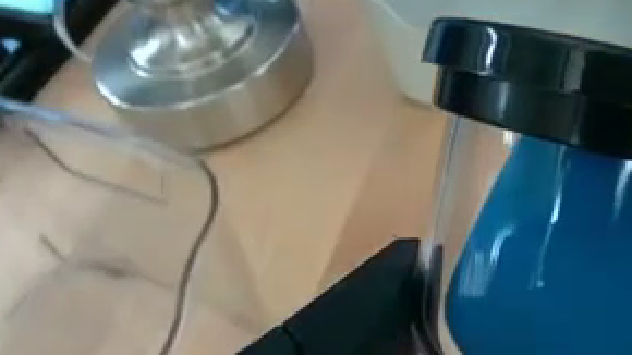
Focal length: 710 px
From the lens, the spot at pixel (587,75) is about 69 mm away.
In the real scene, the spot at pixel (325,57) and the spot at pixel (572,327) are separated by 389 mm, point to point.
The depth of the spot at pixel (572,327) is 77 mm.
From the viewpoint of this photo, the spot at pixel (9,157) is 469 mm away.
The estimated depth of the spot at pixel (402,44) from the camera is 366 mm.
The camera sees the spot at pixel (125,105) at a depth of 419 mm.
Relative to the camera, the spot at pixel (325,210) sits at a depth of 373 mm.
